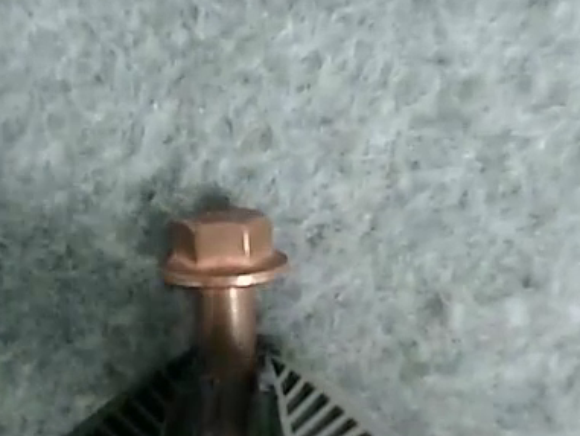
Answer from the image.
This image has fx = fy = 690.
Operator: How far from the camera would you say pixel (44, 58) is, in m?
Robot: about 0.111 m
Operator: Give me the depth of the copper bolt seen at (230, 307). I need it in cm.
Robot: about 10.8 cm
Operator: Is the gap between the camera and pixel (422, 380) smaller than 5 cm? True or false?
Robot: false
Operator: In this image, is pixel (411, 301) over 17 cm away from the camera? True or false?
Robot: false
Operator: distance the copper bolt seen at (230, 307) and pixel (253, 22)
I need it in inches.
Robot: about 1.8 in
